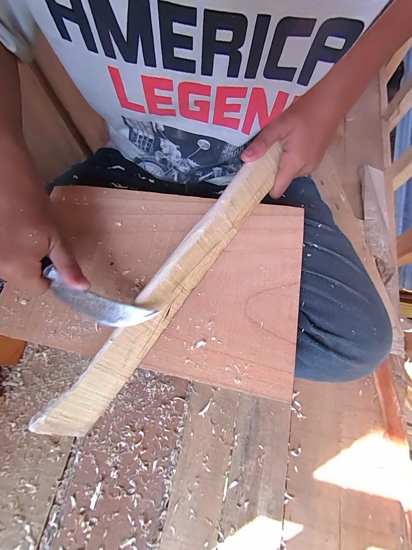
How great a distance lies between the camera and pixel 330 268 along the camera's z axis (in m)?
0.268

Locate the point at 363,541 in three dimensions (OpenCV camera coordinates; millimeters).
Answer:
(236, 399, 354)

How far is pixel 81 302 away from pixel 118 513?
38.8cm

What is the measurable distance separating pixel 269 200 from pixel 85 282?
225mm

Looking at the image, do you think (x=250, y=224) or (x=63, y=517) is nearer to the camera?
(x=250, y=224)

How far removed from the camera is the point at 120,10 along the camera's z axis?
0.597ft

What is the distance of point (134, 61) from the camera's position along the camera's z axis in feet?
0.704

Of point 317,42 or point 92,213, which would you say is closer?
point 317,42

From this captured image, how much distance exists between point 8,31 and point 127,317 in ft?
0.996

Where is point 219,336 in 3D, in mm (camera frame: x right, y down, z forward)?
(13, 61, 233)

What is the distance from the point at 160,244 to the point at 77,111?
47.7 cm

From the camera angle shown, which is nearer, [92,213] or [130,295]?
[130,295]

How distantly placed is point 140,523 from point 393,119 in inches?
40.83

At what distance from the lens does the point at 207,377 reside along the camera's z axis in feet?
0.726

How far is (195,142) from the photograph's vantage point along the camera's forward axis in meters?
0.298

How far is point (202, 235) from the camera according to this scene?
0.243 meters

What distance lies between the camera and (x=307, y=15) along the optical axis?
179 mm

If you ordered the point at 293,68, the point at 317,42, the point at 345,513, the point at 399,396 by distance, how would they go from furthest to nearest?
1. the point at 399,396
2. the point at 345,513
3. the point at 293,68
4. the point at 317,42

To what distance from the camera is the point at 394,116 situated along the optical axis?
62.3 centimetres

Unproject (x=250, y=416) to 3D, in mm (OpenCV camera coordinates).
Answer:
(78, 250, 417)

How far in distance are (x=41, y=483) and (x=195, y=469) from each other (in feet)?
0.830

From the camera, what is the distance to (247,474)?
0.387 meters

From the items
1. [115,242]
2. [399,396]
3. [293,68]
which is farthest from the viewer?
[399,396]
